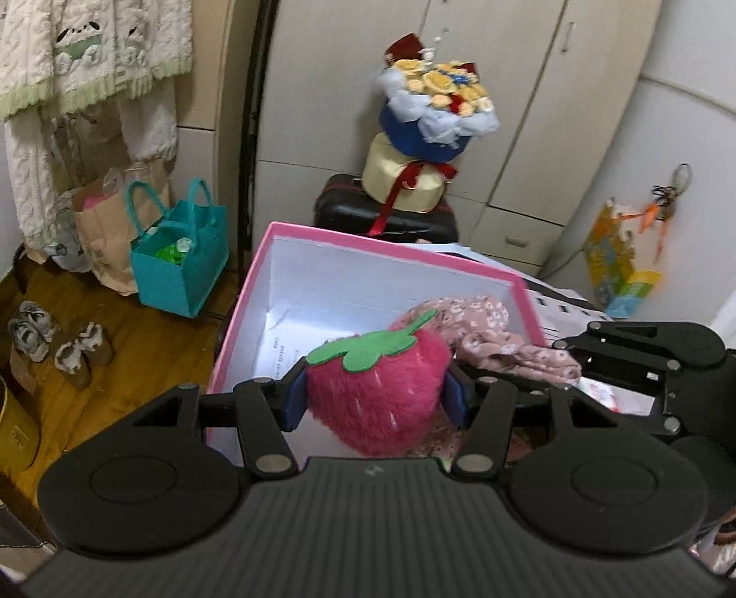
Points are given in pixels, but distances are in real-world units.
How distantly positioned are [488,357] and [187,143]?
1153 millimetres

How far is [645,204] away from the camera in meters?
0.731

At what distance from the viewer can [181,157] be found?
97.7 centimetres

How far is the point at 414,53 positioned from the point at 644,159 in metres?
0.758

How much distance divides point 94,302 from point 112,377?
1.147 ft

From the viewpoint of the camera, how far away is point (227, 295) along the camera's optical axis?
1147 mm

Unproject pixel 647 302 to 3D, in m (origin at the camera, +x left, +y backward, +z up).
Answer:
(-0.724, -0.683, -0.049)

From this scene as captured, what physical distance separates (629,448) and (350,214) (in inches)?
30.47

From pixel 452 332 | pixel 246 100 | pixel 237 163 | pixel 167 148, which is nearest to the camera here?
pixel 452 332

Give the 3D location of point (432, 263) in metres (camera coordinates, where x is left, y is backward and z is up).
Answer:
(-0.047, -0.266, 0.016)

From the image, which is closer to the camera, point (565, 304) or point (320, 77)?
point (565, 304)

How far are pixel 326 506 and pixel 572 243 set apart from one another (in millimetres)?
1272

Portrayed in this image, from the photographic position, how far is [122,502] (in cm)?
3.9

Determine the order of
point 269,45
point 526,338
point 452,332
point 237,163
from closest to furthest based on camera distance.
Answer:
point 452,332 → point 526,338 → point 269,45 → point 237,163

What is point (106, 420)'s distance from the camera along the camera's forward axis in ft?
2.367

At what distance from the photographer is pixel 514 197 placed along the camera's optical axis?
1.021m

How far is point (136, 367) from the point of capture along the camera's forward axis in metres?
0.882

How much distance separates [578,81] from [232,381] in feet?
3.603

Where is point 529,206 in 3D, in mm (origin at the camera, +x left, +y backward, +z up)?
(-529, -1044, 261)

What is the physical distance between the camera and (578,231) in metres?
1.046

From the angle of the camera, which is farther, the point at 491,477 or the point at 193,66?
the point at 193,66

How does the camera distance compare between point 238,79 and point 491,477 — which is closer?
point 491,477

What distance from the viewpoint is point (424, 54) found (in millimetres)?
598
